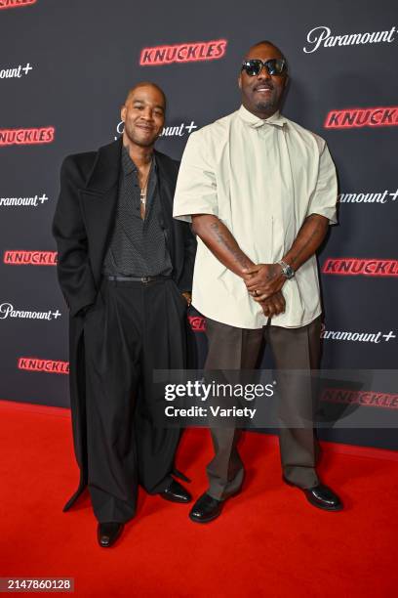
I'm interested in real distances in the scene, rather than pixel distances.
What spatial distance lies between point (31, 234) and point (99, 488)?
180cm

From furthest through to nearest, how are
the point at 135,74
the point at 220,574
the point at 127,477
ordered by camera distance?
1. the point at 135,74
2. the point at 127,477
3. the point at 220,574

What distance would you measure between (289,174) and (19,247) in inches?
78.7

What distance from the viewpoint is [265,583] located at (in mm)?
1819

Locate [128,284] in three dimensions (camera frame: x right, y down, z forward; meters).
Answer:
(-0.33, -0.07, 2.17)

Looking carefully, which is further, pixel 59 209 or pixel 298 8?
pixel 298 8

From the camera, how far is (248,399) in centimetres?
281

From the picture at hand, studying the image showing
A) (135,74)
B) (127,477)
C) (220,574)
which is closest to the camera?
(220,574)

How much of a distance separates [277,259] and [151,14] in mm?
1716

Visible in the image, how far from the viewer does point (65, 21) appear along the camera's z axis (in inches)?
114

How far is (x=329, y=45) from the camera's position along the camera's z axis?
2.50 meters

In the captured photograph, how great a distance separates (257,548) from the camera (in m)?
2.01

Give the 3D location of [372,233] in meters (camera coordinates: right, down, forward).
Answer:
(0.97, -0.37, 2.63)

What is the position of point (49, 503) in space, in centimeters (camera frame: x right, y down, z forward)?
(-74, 101, 232)

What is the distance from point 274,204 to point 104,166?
78cm

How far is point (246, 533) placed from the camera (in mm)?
2098

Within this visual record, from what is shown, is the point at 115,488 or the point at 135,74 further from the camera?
the point at 135,74

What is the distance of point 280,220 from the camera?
2092mm

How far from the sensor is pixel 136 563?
6.29 feet

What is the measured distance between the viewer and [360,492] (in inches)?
94.4

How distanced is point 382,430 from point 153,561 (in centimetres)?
157

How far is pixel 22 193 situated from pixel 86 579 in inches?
92.7

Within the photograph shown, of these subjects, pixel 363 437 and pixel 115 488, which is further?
pixel 363 437
